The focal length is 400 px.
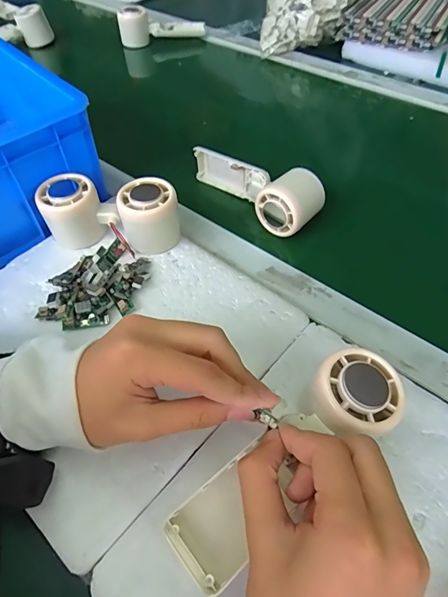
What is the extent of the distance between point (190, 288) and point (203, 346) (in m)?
0.142

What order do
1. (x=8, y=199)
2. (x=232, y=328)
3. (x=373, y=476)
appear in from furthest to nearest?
(x=8, y=199)
(x=232, y=328)
(x=373, y=476)

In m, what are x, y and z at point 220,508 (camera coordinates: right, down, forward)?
(-0.002, 0.127, 0.242)

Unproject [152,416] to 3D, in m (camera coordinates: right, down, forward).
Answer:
(-0.042, 0.070, 0.235)

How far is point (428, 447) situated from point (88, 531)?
9.25 inches

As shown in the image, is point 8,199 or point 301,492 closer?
point 301,492

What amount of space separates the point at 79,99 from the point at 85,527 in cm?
35.5

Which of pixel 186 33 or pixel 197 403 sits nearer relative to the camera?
pixel 197 403

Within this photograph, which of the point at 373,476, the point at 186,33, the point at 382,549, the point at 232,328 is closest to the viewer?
the point at 382,549

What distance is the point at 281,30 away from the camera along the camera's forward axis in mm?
684

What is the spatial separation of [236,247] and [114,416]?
9.49 inches

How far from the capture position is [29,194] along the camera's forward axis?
394 mm

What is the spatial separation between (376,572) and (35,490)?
0.199m

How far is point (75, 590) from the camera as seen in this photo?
24.7 centimetres

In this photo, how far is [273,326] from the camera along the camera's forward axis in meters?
0.347

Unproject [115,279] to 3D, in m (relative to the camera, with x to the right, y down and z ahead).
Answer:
(-0.103, -0.018, 0.378)

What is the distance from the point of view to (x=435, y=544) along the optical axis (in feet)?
0.803

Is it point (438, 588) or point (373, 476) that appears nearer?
point (373, 476)

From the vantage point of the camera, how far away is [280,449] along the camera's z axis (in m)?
0.221

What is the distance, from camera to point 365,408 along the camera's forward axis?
9.50 inches

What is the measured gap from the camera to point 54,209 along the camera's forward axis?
369mm

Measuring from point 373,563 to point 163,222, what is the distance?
334 mm

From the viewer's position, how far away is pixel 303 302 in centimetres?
37.6
